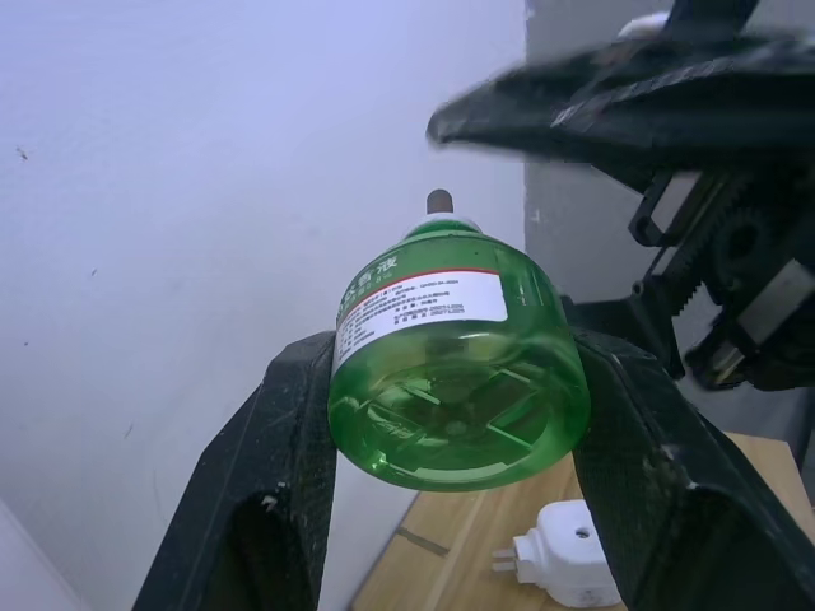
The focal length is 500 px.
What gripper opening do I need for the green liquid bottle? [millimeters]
about 46 mm
